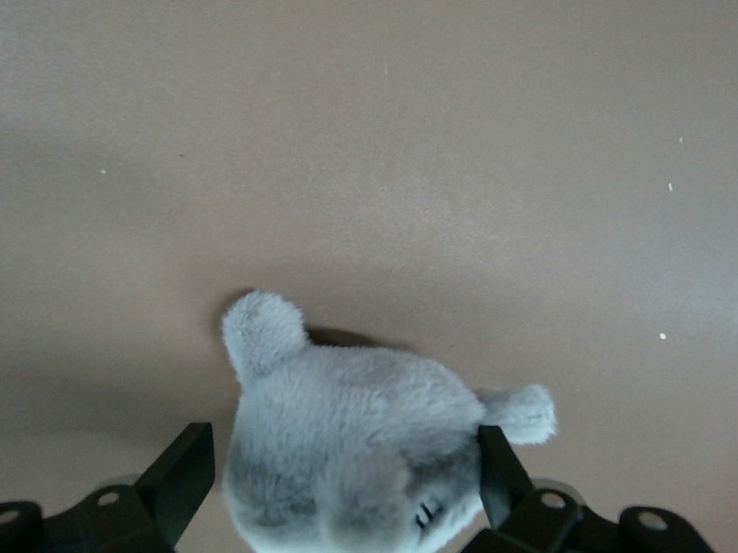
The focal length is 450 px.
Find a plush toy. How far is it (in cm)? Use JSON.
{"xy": [354, 454], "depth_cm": 13.6}
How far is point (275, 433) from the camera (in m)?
0.14
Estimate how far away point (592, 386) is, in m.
0.24
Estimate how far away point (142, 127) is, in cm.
14.8
